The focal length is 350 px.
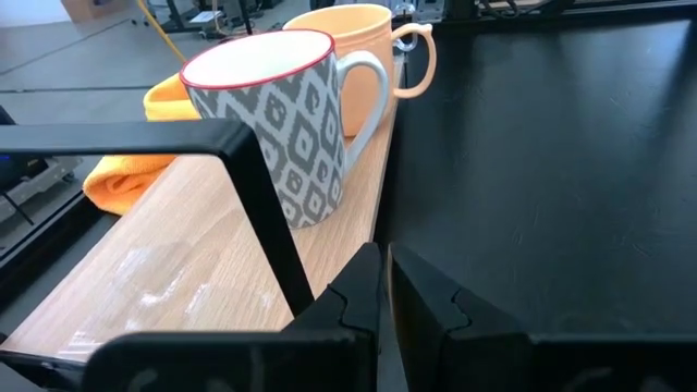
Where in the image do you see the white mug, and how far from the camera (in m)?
(277,120), 0.168 m

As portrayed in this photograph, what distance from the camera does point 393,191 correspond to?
29.4cm

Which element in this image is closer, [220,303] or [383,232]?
[220,303]

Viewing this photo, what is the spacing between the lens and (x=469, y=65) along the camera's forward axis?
44.7 cm

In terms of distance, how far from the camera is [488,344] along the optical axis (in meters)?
0.044

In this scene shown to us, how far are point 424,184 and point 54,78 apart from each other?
400.0 centimetres

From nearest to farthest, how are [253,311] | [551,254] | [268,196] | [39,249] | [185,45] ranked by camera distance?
1. [268,196]
2. [253,311]
3. [551,254]
4. [39,249]
5. [185,45]

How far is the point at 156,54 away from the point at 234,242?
12.036ft

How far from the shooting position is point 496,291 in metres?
0.213

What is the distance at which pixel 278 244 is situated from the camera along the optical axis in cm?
8.6

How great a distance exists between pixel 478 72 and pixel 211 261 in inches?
14.86

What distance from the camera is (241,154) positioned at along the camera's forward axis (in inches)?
2.63

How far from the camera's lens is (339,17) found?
0.296 meters

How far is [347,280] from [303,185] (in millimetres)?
127

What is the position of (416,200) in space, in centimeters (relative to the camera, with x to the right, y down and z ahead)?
(5.2, 0.1, 28.1)

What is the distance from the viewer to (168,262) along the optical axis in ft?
0.726

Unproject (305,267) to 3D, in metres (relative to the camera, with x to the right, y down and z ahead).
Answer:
(-0.026, 0.039, 0.203)

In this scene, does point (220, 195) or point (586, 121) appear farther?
point (586, 121)
